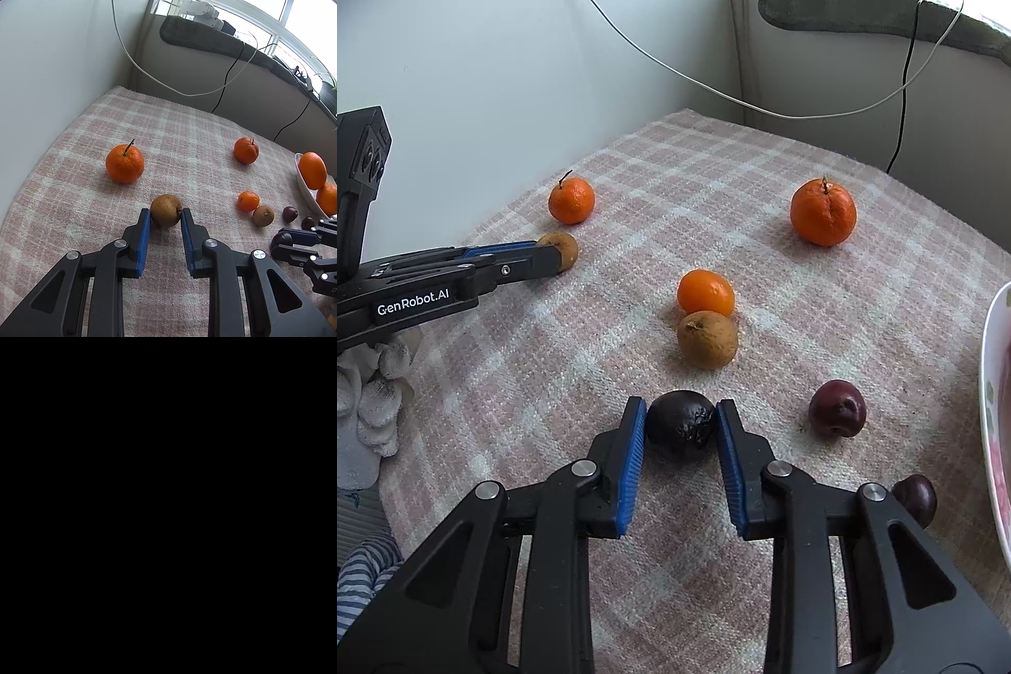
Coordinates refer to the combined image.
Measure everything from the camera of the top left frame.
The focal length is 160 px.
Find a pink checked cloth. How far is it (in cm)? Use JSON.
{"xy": [184, 124], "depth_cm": 25.0}
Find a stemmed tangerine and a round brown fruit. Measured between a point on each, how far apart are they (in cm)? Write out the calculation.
Stemmed tangerine: pixel (124, 163), depth ~ 13.7 cm
Round brown fruit: pixel (166, 209), depth ~ 11.7 cm
Difference across the image ~ 5.1 cm
Depth difference = 13.7 - 11.7 = 2.0 cm
Total distance = sqrt(difference across the image**2 + depth difference**2) = sqrt(5.1**2 + 2.0**2) = 5.5 cm
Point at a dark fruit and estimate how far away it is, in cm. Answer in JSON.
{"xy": [281, 238], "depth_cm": 12.7}
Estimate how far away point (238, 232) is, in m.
0.146
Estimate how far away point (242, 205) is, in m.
0.163
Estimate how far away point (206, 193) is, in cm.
16.9
